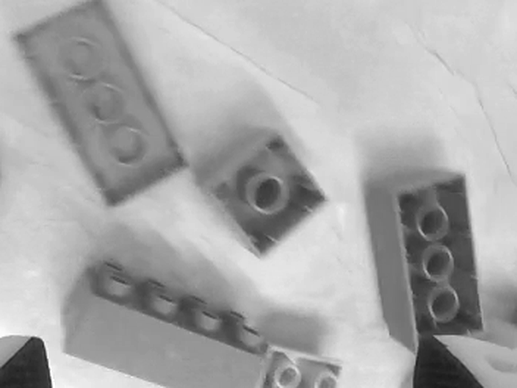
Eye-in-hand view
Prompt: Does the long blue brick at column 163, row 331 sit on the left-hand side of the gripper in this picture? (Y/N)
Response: Y.

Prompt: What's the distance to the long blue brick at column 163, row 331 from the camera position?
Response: 17.6 centimeters.

